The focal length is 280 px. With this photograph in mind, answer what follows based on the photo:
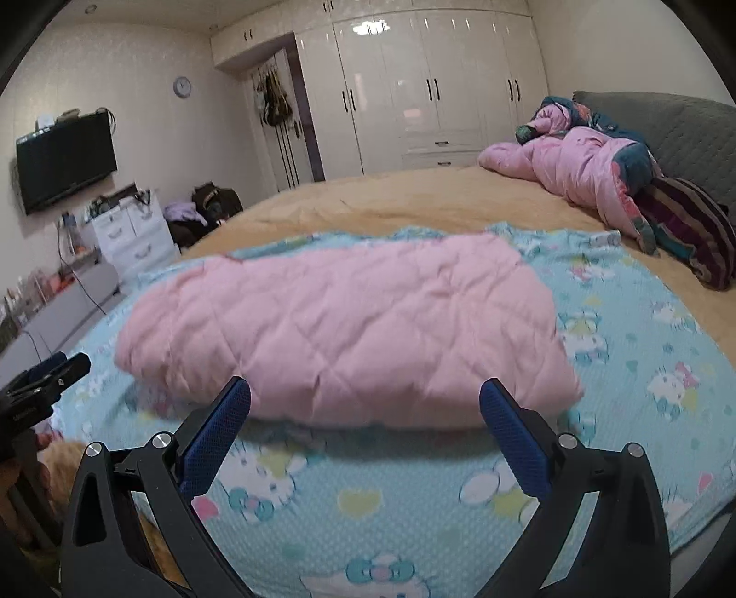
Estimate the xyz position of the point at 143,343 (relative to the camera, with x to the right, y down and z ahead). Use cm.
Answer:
(-30.5, 5.6, 29.4)

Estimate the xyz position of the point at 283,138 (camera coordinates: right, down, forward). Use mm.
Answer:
(-960, -1894, 2761)

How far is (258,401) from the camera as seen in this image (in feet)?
0.795

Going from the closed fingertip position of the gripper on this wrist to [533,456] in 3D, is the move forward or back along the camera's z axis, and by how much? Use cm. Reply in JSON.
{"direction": "back", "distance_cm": 6.4}

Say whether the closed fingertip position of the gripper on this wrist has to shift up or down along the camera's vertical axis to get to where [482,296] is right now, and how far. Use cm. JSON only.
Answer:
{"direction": "up", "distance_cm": 4.2}

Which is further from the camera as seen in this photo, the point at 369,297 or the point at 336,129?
the point at 336,129

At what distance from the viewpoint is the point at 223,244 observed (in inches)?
35.16

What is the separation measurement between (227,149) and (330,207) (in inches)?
94.62

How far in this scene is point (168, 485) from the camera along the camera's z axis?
0.045 metres

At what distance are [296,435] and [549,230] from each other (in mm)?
681

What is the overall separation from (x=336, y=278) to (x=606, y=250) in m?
0.561

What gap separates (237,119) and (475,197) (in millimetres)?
3108

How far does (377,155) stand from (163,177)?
6.429 ft

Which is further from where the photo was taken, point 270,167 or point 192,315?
point 270,167

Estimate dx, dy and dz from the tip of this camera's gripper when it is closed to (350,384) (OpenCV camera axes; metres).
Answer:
(-0.014, 0.029, 0.088)

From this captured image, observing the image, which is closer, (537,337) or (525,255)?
(537,337)

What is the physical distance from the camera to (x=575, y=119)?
0.842 metres

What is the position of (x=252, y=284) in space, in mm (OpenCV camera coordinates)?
(-143, -22, 335)

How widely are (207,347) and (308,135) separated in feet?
9.453

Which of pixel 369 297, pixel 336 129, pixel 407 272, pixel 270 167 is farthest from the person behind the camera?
pixel 270 167

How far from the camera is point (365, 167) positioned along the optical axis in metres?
2.528

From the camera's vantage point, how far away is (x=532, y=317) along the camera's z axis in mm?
219

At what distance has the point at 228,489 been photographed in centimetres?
20.5

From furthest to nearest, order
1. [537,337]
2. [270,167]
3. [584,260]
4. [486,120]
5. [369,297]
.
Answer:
[270,167], [486,120], [584,260], [369,297], [537,337]

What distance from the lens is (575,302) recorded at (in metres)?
0.339

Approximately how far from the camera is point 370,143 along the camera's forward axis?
2.386 meters

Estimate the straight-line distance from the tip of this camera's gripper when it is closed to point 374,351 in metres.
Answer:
0.098
